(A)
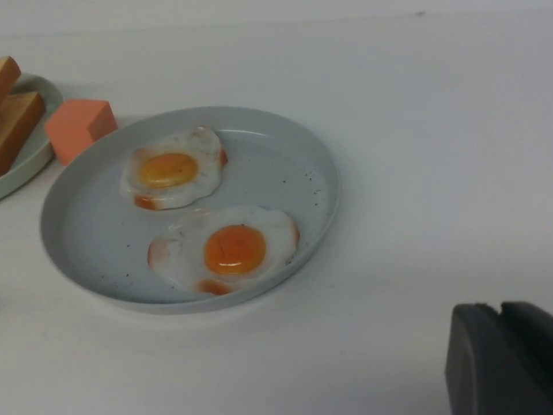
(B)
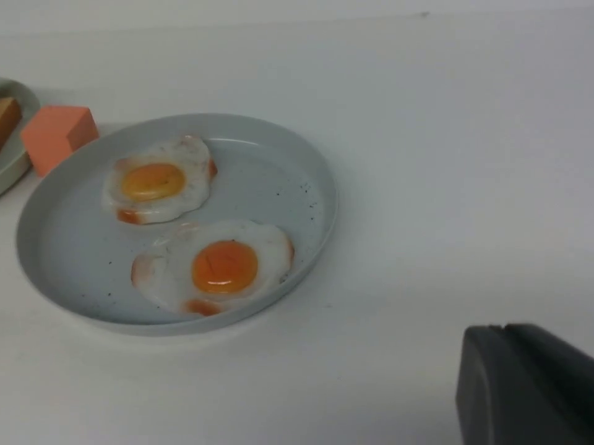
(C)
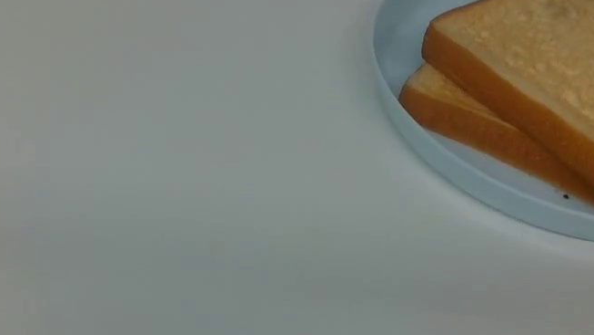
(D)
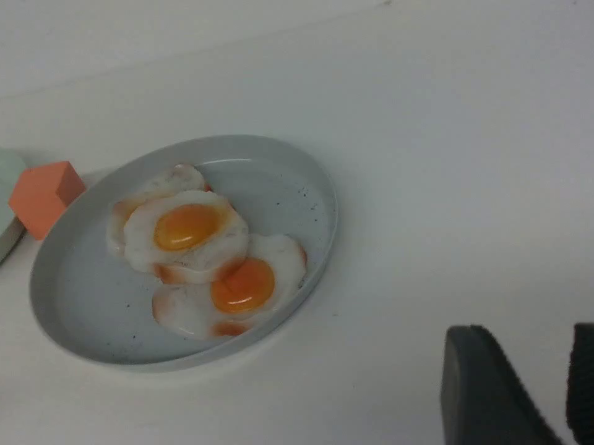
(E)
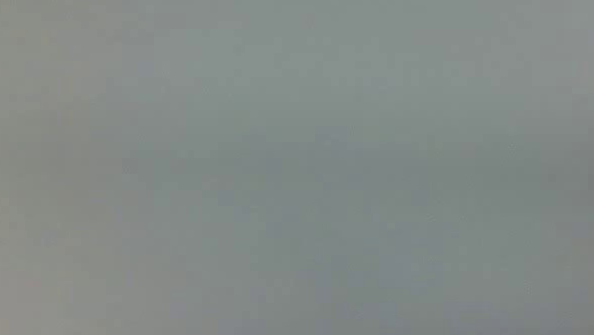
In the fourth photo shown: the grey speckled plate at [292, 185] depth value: 374 mm.
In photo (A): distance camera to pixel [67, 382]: 263 mm.
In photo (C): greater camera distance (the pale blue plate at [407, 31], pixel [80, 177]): The pale blue plate at [407, 31].
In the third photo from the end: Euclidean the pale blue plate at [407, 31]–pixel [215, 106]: 108 mm.
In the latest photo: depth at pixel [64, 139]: 298 mm.
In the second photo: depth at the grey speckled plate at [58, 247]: 329 mm.
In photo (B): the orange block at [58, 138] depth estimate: 362 mm.
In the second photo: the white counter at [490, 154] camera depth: 389 mm.
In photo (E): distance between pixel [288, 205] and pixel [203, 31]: 85 mm.
